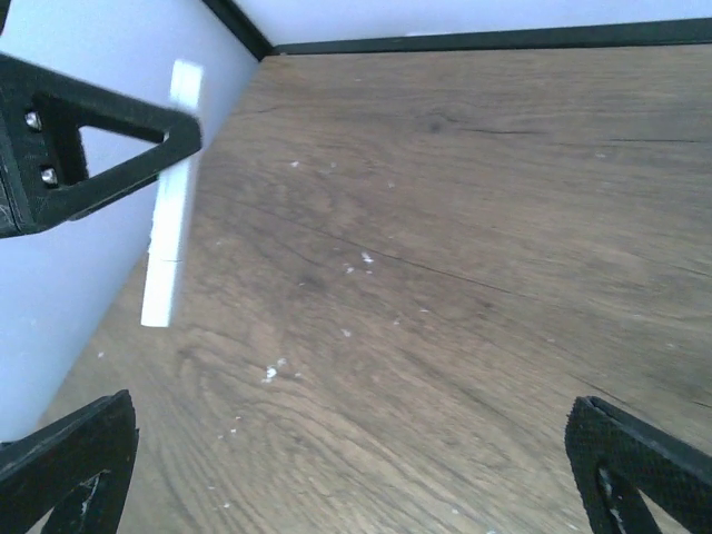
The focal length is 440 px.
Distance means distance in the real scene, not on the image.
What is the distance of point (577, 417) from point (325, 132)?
46.9cm

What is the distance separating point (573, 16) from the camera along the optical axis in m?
0.388

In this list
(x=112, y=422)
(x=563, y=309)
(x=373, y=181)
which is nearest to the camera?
(x=112, y=422)

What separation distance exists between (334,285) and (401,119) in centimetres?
18.7

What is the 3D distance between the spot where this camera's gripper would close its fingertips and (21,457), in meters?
0.060

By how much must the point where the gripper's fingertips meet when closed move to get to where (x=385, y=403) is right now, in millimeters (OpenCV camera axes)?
(22, 69, 235)

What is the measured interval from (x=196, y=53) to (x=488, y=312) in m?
0.602

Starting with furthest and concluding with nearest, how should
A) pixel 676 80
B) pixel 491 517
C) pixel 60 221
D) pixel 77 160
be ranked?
1. pixel 676 80
2. pixel 491 517
3. pixel 77 160
4. pixel 60 221

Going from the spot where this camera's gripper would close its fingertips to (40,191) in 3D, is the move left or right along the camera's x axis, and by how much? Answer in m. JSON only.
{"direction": "left", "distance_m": 0.119}

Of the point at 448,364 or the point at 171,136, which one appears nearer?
the point at 171,136

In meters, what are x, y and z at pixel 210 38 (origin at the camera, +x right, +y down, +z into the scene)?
(-0.222, -0.355, 0.668)

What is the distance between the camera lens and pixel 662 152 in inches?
11.56

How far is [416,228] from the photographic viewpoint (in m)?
0.381

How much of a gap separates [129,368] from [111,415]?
0.515 metres

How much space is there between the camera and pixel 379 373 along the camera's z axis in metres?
0.343

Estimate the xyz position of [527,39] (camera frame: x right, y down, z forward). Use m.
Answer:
(0.168, -0.220, 0.415)

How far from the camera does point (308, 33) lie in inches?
24.73

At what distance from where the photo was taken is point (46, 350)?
64.0cm

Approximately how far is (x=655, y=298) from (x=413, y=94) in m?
0.303

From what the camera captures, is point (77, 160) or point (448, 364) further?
point (448, 364)

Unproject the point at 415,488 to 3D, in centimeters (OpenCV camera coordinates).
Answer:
(4.2, 15.1, 29.3)

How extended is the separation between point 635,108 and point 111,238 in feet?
2.207

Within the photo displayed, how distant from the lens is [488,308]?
0.316 metres

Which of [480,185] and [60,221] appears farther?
[480,185]

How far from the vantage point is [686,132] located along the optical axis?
11.42 inches

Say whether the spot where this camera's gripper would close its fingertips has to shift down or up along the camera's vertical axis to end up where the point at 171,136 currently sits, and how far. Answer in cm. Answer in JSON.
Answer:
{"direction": "up", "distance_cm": 9.2}

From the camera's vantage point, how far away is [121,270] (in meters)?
0.681
